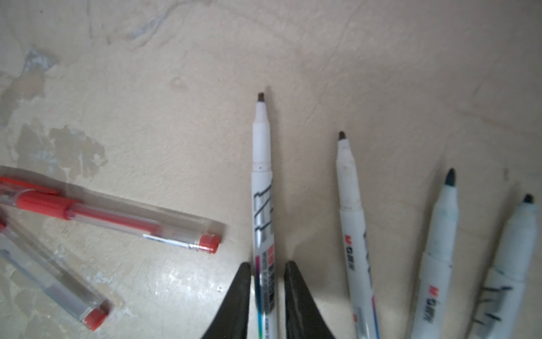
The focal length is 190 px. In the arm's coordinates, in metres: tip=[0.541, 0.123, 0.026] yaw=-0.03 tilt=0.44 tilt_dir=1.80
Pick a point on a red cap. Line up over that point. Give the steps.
Red cap: at (209, 240)
Spot straight below the gripper: (268, 276)
Error right in the picture ≈ -0.030 m
Error up in the picture ≈ 0.015 m
Picture right, in the arm's axes = (cos(yaw), sin(yaw)) = (cos(-0.03), sin(-0.03)) = (1.000, -0.030)
Picture up, in the arm's axes = (-sin(yaw), cos(yaw)) = (0.030, 1.000)
Move = error right · picture right + error up · picture up = -0.030 · (1.000, -0.030) + 0.015 · (0.030, 1.000) = (-0.030, 0.016) m
Goal = tip + move = (0.541, 0.123) + (-0.030, 0.016) = (0.511, 0.139) m
Length of the move = √((-0.030)² + 0.016²) = 0.034 m
Lined up to begin with (within 0.02 m)? 0.034 ≥ 0.02, so no
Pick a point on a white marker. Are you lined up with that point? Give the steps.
White marker: at (353, 218)
Spot straight below the gripper: (268, 276)
Error right in the picture ≈ 0.039 m
Error up in the picture ≈ 0.029 m
Picture right, in the arm's axes = (cos(yaw), sin(yaw)) = (cos(-0.03), sin(-0.03)) = (1.000, -0.030)
Picture up, in the arm's axes = (-sin(yaw), cos(yaw)) = (0.030, 1.000)
Move = error right · picture right + error up · picture up = 0.039 · (1.000, -0.030) + 0.029 · (0.030, 1.000) = (0.040, 0.028) m
Goal = tip + move = (0.541, 0.123) + (0.040, 0.028) = (0.581, 0.151) m
Length of the move = √(0.040² + 0.028²) = 0.049 m
Lined up (within 0.02 m)? 0.049 ≥ 0.02, so no
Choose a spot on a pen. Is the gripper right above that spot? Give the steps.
Pen: at (435, 267)
Spot straight below the gripper: (268, 276)
Error right in the picture ≈ 0.074 m
Error up in the picture ≈ 0.011 m
Picture right, in the arm's axes = (cos(yaw), sin(yaw)) = (cos(-0.03), sin(-0.03)) = (1.000, -0.030)
Picture up, in the arm's axes = (-sin(yaw), cos(yaw)) = (0.030, 1.000)
Move = error right · picture right + error up · picture up = 0.074 · (1.000, -0.030) + 0.011 · (0.030, 1.000) = (0.074, 0.009) m
Goal = tip + move = (0.541, 0.123) + (0.074, 0.009) = (0.615, 0.132) m
Length of the move = √(0.074² + 0.009²) = 0.075 m
Lined up (within 0.02 m)? 0.075 ≥ 0.02, so no
